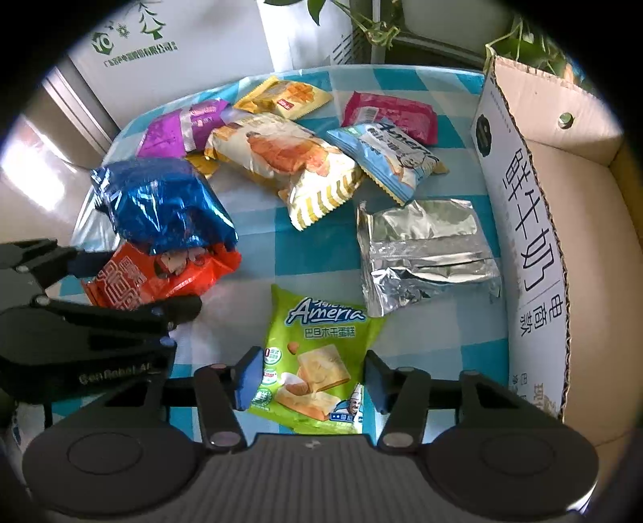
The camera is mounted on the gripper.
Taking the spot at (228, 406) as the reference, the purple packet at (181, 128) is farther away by 156mm.
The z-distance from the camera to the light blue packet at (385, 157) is 174mm.
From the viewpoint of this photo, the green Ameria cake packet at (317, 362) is 139mm away.
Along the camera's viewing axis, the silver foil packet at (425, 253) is 156mm out.
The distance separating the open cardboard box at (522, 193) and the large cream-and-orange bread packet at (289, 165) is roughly 142mm.
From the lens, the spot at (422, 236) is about 161mm away.
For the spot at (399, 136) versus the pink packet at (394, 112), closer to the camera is the spot at (399, 136).
